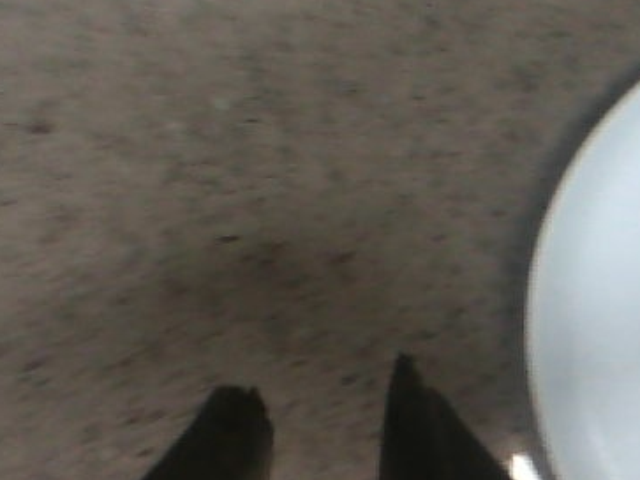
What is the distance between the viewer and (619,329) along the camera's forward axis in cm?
23.3

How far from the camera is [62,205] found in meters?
0.246

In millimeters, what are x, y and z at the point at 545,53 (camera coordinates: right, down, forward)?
(64, -53, 246)

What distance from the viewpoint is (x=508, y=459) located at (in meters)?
0.234

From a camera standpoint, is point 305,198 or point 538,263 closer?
point 538,263

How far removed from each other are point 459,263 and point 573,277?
0.102 ft

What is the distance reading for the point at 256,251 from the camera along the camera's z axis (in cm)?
24.3

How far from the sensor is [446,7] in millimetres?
249

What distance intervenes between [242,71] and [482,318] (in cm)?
9.8

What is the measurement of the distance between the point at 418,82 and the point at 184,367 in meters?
0.104

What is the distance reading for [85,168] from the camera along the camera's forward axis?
24.7 cm

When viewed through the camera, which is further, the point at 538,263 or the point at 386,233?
the point at 386,233

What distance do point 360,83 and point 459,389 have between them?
0.296 ft

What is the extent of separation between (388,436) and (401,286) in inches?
4.59

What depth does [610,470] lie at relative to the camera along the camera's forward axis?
228mm

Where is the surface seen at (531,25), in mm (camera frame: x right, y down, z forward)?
(60, -61, 247)

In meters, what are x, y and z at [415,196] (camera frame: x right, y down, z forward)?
(0.027, -0.012, 0.243)

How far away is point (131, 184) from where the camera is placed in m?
0.246

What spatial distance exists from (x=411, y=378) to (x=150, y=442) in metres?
0.131

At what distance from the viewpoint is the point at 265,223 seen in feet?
0.800
